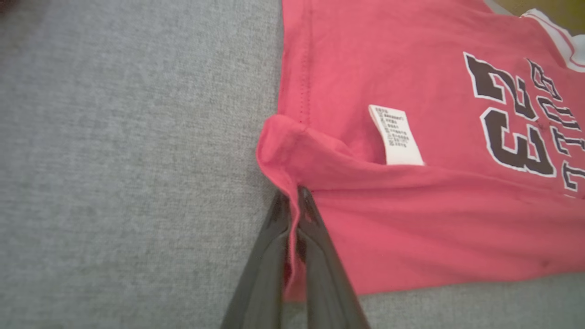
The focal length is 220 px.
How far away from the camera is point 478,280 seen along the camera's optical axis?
4.84 inches

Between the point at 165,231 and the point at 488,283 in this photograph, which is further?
the point at 488,283

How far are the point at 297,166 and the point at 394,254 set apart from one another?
63mm

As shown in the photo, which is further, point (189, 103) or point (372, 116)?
point (372, 116)

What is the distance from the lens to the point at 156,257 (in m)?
0.077

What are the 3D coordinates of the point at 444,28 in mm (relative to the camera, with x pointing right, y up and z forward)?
(118, 114, 168)

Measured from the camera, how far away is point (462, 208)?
0.117m

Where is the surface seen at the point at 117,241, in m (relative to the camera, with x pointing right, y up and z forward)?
(-0.060, -0.023, 0.074)

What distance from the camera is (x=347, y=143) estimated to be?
4.30 inches

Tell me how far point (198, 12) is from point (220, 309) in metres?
0.130

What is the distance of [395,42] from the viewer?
14.1 centimetres

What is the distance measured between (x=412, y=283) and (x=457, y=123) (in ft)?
0.331

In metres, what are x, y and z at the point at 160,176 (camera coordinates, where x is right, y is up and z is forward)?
(-0.049, -0.001, 0.082)

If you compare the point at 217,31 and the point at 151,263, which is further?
the point at 217,31

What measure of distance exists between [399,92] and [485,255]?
10.5cm

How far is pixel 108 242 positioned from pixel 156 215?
0.056ft

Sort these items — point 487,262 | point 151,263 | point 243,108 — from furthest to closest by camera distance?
point 487,262 > point 243,108 > point 151,263

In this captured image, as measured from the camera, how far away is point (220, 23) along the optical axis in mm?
106

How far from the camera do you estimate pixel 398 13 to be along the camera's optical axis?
151mm

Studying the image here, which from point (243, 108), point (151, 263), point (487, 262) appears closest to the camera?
point (151, 263)

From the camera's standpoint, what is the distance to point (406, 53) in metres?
0.141

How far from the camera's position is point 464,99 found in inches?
5.72

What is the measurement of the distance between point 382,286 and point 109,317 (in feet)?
0.349
